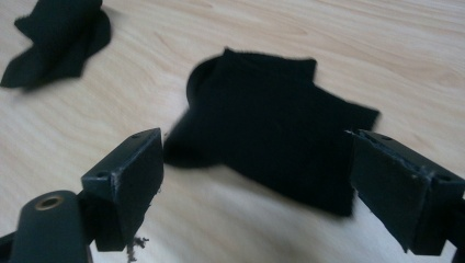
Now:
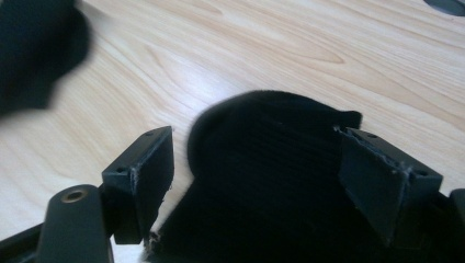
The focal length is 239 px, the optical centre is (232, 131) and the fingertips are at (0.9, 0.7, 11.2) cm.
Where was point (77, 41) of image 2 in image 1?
[100, 30]
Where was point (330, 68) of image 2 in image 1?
[296, 38]
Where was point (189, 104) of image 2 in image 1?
[187, 66]
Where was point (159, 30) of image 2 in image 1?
[164, 20]
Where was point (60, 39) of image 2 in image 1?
[89, 27]
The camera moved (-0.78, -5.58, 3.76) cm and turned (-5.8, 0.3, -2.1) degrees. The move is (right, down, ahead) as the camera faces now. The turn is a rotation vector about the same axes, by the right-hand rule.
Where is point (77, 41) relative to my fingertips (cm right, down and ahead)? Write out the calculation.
Same point in image 1: (100, 30)
Lens distortion: small
Corrected for the turn = (100, 30) rotated by (5.8, -0.3, 2.1) degrees = (96, -5)
Disparity in y = -5 - 41 = -46 px
Pixels from centre = -5 - 131 = -136 px
Depth = (focal length * move down - pixels from centre * move ahead) / disparity = (239 * (-5.58) - (-136) * 3.76) / (-46) = (-1333.62 - (-511.36)) / (-46) = -822.26 / (-46) = 17.9 cm
Right of the camera = (x - centre x) * depth / focal length = (77 - 232) * 17.9 / 239 = -11.6 cm
Down from the camera = (y - centre y) * depth / focal length = (41 - 131) * 17.9 / 239 = -6.7 cm
From the fingertips = (right, down, depth) - fingertips = (-11.6, -6.7, 17.9) - (0.9, 0.7, 11.2) = (-12.5, -7.4, 6.7) cm
Between the fingers? no
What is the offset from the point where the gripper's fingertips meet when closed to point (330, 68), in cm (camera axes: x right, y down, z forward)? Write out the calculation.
Same point in image 1: (296, 38)
Lens distortion: small
Corrected for the turn = (296, 38) rotated by (5.8, -0.3, 2.1) degrees = (302, 12)
Disparity in y = 12 - 68 = -56 px
Pixels from centre = 12 - 131 = -119 px
Depth = (focal length * move down - pixels from centre * move ahead) / disparity = (239 * (-5.58) - (-119) * 3.76) / (-56) = (-1333.62 - (-447.44)) / (-56) = -886.18 / (-56) = 15.8 cm
Right of the camera = (x - centre x) * depth / focal length = (330 - 232) * 15.8 / 239 = 6.5 cm
Down from the camera = (y - centre y) * depth / focal length = (68 - 131) * 15.8 / 239 = -4.2 cm
From the fingertips = (right, down, depth) - fingertips = (6.5, -4.2, 15.8) - (0.9, 0.7, 11.2) = (5.6, -4.9, 4.6) cm
Between the fingers? no
